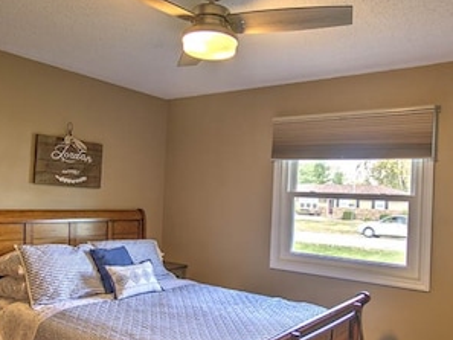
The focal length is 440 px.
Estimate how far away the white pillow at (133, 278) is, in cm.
308.6
